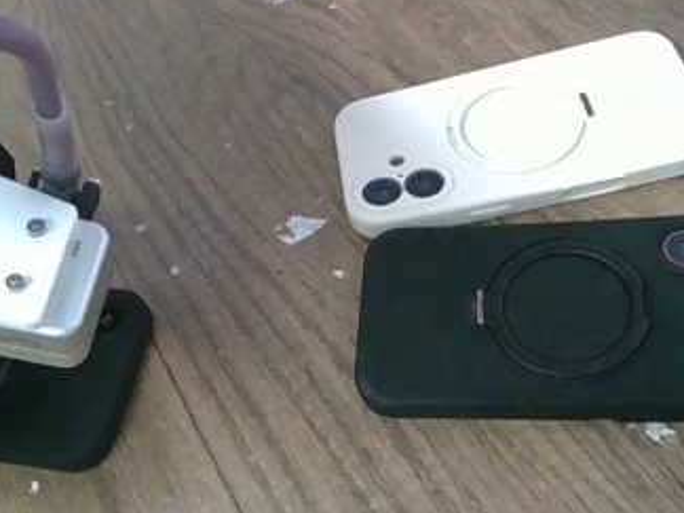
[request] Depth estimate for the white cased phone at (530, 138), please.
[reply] 339 millimetres
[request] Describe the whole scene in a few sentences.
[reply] A white phone and a black phone, each with a ring on its back, lie on a brown wood-grain surface. Part of a silver and black device with screws and a purplish cable shows at the left. Small pale scraps are scattered over the surface.
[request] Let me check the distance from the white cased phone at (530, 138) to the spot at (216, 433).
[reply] 172 millimetres
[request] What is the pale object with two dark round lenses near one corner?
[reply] It is a phone in a white case, lying face down.
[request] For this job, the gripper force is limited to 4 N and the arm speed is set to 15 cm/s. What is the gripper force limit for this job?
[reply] 4 N
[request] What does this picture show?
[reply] It shows two phones lying on a wood-grain surface, with part of a metal and black device at the left.
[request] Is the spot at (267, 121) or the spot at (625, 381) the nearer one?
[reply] the spot at (625, 381)
